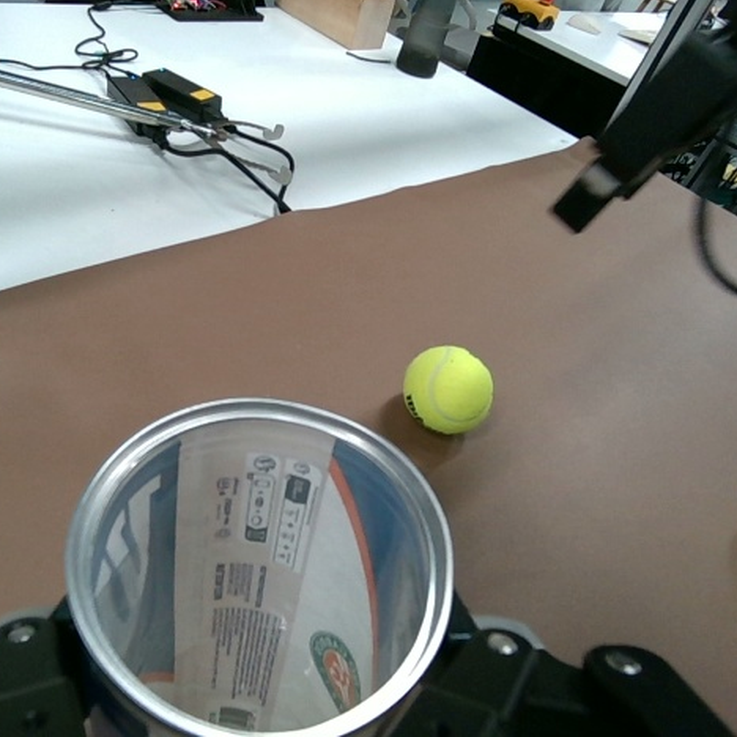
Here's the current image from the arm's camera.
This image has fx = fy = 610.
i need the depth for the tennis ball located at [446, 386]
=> The range from the camera to the tennis ball located at [446, 386] is 0.448 m.
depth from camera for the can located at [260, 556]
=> From where the picture was taken, the can located at [260, 556] is about 0.171 m away.
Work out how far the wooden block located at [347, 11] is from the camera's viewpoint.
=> The wooden block located at [347, 11] has a depth from the camera of 1.137 m.
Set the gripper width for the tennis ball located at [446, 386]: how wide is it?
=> To grasp the tennis ball located at [446, 386], the gripper must open about 0.065 m.
